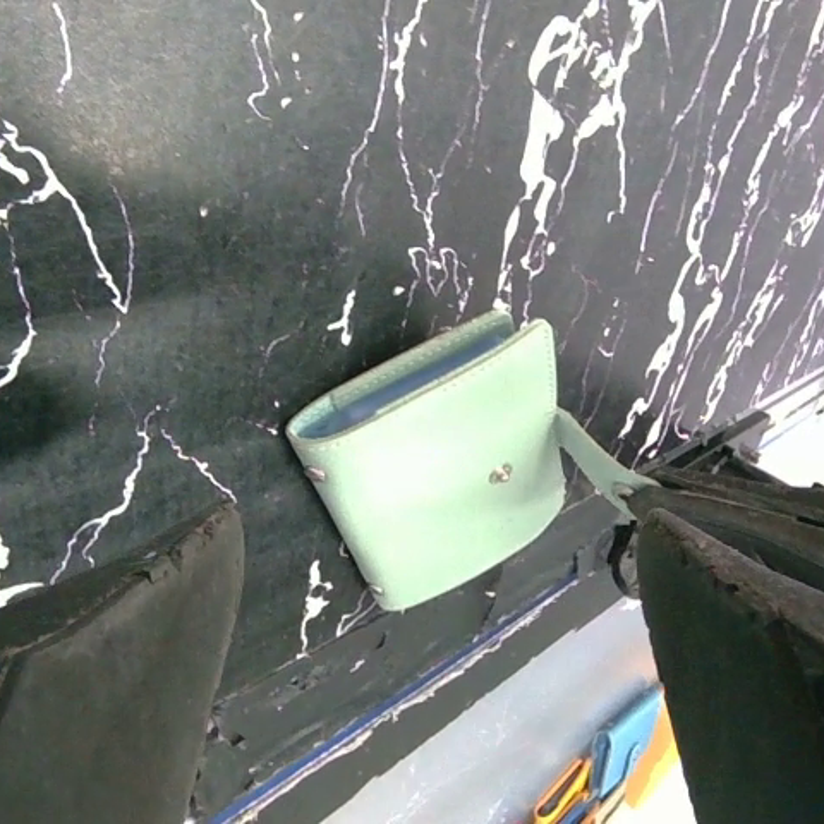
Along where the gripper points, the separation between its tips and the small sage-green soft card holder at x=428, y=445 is 5.2 cm.
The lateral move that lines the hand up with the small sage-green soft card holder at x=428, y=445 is 0.4 cm left.
